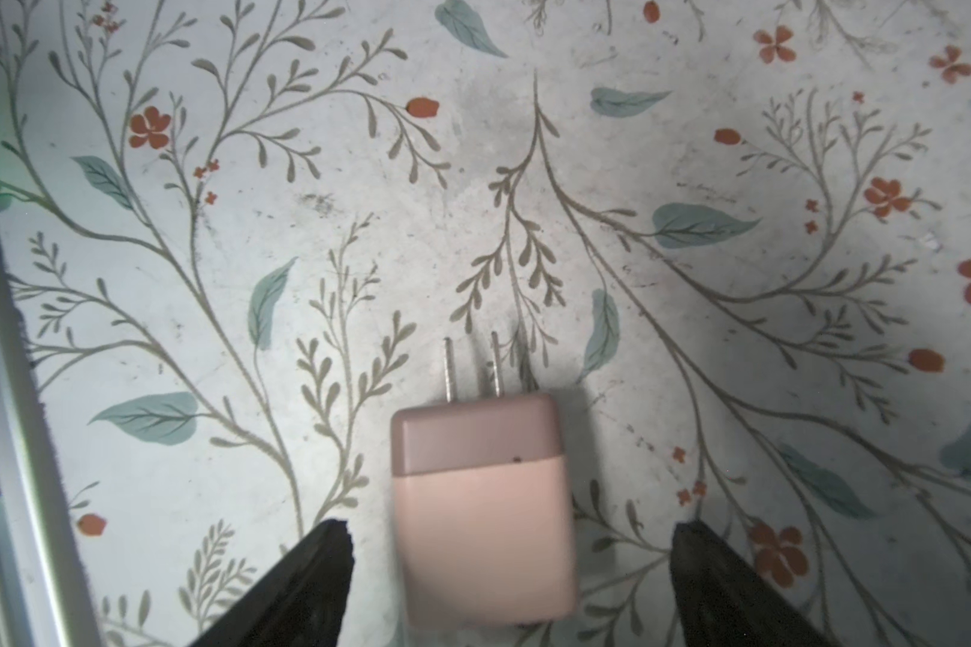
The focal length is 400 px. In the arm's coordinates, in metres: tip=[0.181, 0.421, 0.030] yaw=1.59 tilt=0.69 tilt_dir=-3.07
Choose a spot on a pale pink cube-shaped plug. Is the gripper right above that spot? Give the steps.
Pale pink cube-shaped plug: pixel (484, 519)
Where the gripper would land: (523, 544)
Offset right in the picture: about -0.009 m
Offset up in the picture: about 0.005 m
Picture right, in the arm's axes = (cos(yaw), sin(yaw)) = (cos(1.59), sin(1.59)) = (-0.019, 1.000)
Picture up, in the arm's axes = (-sin(yaw), cos(yaw)) = (-1.000, -0.019)
Move = offset right * picture right + offset up * picture up = -0.009 * (-0.019, 1.000) + 0.005 * (-1.000, -0.019) = (-0.005, -0.009) m
Target = tip + move = (0.181, 0.421) + (-0.005, -0.009) = (0.176, 0.412) m
Length of the move = sqrt((-0.005)^2 + (-0.009)^2) = 0.010 m
Lined up (within 0.02 m)? 0.010 < 0.02, so yes
